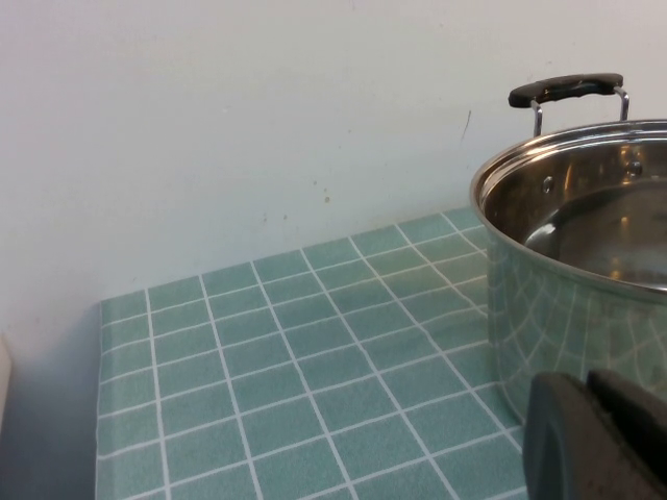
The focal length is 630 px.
1. camera to the point at [637, 59] distance pls
a) 396 mm b) 635 mm c) 247 mm
b)
2. Determine the distance from the point at [331, 469] to the point at [51, 238].
a) 329 mm b) 189 mm
a)
3. At what distance from the camera does the point at [331, 469] appear?
a) 681 mm b) 359 mm
b)
4. Looking at this photo, is the point at [76, 464] farther from the camera than the point at [28, 243]?
a) No b) Yes
b)
5. What is the distance between the camera and the point at [51, 238]?
a) 1100 mm b) 265 mm c) 540 mm
c)
